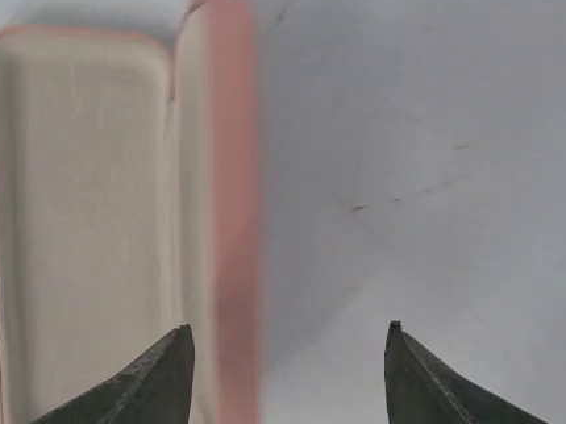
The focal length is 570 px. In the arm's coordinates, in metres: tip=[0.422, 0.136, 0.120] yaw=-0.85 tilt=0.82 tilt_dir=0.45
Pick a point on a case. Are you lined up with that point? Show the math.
Case: pixel (120, 121)
Where the gripper would land if lowered straight down: (270, 326)
Gap right in the picture ≈ -0.041 m
Gap up in the picture ≈ 0.070 m
Picture right, in the arm's axes = (cos(yaw), sin(yaw)) = (cos(-0.85), sin(-0.85)) = (0.660, -0.751)
Picture up, in the arm's axes = (-sin(yaw), cos(yaw)) = (0.751, 0.660)
Move = gap right × picture right + gap up × picture up = -0.041 × (0.660, -0.751) + 0.070 × (0.751, 0.660) = (0.026, 0.077) m
Target = tip + move = (0.422, 0.136) + (0.026, 0.077) = (0.448, 0.213) m
Distance to move = √(0.026² + 0.077²) = 0.081 m
Lined up (within 0.02 m)? 0.081 ≥ 0.02, so no
